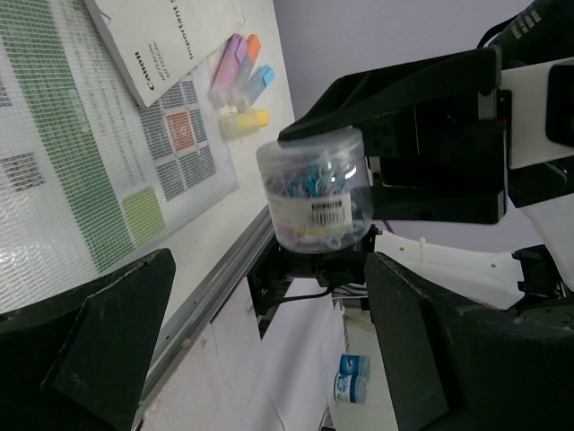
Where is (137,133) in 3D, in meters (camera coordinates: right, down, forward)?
(-0.116, -0.069, 0.284)

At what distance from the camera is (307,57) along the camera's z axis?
0.670 m

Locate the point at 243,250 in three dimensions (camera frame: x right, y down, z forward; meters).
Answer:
(-0.048, 0.041, 0.458)

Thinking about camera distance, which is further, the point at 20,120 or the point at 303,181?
the point at 20,120

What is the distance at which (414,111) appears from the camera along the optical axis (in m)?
0.227

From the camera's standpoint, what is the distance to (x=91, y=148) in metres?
0.243

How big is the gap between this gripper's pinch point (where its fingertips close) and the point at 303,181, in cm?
4.9

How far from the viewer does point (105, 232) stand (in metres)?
0.253

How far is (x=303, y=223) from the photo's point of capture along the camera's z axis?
0.609 ft

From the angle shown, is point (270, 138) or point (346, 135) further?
point (270, 138)

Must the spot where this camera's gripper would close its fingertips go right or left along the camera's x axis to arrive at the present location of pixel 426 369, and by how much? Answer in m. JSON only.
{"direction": "right", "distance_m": 0.042}

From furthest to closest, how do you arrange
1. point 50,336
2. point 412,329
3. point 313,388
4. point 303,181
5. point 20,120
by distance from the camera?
1. point 313,388
2. point 20,120
3. point 303,181
4. point 412,329
5. point 50,336

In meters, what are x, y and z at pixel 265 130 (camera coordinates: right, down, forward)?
(-0.022, -0.134, 0.534)

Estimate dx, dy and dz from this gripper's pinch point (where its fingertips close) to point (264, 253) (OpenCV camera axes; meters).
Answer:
(-0.017, 0.032, 0.349)

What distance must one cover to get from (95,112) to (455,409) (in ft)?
0.878

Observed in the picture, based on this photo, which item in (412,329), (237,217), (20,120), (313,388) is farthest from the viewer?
(313,388)

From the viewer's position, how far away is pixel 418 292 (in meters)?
0.096

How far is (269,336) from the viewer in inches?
20.75

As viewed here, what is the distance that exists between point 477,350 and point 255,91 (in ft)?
1.528

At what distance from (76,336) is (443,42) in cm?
69.7

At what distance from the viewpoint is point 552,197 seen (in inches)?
11.58

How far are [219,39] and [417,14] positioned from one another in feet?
1.262

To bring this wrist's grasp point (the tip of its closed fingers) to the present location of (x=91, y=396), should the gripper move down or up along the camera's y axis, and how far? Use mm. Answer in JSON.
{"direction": "down", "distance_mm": 29}

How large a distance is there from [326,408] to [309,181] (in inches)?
30.79

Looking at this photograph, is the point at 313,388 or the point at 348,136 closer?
the point at 348,136

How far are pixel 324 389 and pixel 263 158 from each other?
0.745 m

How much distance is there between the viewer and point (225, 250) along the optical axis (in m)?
0.416
